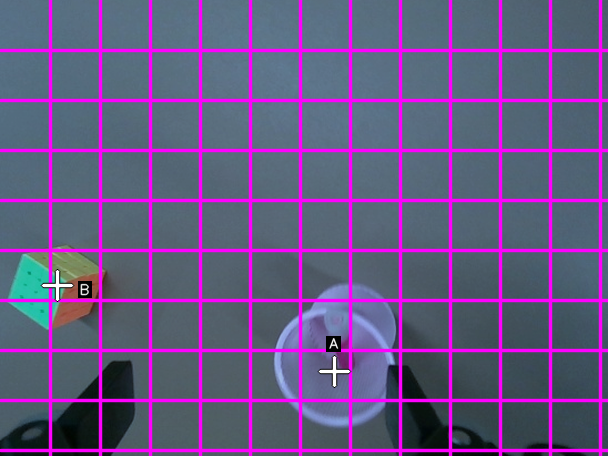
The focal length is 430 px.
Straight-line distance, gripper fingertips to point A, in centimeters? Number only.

24.5

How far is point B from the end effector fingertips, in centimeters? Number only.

34.6

